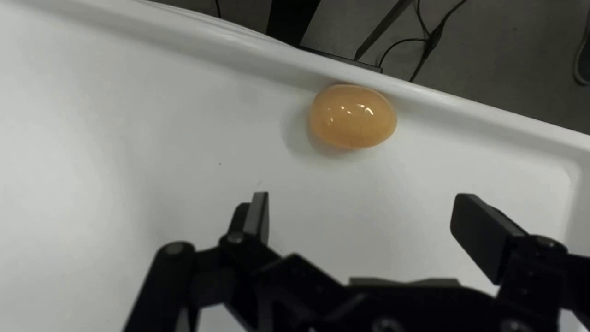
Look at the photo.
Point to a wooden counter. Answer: Not in the image
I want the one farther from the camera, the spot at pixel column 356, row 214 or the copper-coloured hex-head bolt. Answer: Not in this picture
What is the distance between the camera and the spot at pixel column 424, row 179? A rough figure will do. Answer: 29 cm
